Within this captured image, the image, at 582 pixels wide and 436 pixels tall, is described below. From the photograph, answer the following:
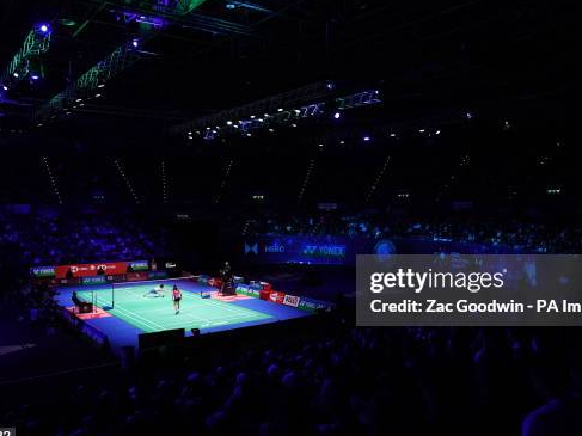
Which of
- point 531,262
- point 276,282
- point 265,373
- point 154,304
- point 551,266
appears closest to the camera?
point 265,373

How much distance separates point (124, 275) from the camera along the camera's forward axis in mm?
33284

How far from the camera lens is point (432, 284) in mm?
20077

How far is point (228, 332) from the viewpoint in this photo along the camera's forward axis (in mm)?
16149

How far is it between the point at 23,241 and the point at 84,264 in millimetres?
4092

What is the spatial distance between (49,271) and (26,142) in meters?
10.9

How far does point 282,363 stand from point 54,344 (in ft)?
29.6

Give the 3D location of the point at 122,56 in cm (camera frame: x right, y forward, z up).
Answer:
(-501, 1431, 480)

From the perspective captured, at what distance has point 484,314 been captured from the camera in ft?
50.3

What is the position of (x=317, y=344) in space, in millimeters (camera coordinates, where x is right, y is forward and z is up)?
(671, 12406, -3230)

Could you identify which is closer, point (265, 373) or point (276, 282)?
point (265, 373)

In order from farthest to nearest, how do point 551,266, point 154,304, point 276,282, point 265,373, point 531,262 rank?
point 276,282
point 154,304
point 531,262
point 551,266
point 265,373

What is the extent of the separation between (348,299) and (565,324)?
1066cm

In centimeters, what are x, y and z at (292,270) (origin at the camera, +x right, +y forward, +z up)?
(9, 3589, -389)

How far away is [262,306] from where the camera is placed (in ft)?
82.0

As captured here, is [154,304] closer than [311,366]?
No

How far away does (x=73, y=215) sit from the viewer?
36.0m

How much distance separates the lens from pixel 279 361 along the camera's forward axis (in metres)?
10.1

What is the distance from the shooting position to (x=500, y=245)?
87.7 ft

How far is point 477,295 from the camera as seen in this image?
17.5 metres

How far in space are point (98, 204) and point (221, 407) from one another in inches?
1359

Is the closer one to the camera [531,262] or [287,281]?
[531,262]

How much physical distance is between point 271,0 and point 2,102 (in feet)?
47.0
